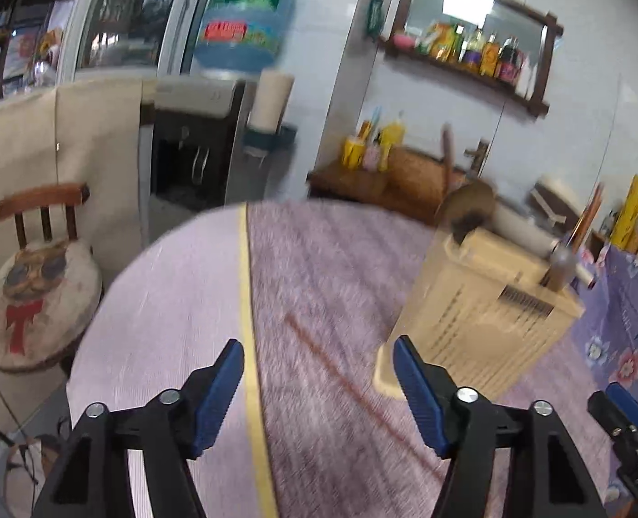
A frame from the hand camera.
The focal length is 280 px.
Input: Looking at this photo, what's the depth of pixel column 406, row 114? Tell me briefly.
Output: The range from the camera to pixel column 406, row 114 is 103.7 centimeters.
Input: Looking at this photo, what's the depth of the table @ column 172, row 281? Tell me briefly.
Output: The range from the camera to the table @ column 172, row 281 is 29.0 centimeters.
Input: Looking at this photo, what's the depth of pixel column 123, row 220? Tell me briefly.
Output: The range from the camera to pixel column 123, row 220 is 75.5 centimeters.
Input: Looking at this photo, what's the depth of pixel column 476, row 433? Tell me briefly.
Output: The range from the camera to pixel column 476, row 433 is 5.2 centimeters.
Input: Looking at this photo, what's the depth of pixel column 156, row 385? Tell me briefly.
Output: The range from the camera to pixel column 156, row 385 is 18.4 centimeters.
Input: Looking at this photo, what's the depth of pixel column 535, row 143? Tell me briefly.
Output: The range from the camera to pixel column 535, row 143 is 85.9 centimeters.
